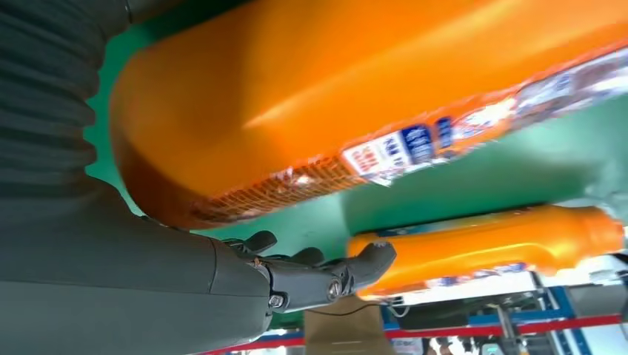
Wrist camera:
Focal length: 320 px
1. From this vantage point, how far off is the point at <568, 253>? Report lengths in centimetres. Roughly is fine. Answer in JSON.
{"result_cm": 30}
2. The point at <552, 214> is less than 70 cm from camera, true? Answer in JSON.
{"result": true}
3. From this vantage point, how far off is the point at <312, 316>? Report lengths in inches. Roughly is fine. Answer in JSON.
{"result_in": 35}
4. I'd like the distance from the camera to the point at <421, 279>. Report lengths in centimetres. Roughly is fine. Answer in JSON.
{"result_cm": 34}
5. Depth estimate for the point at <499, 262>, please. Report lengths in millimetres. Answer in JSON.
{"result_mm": 320}
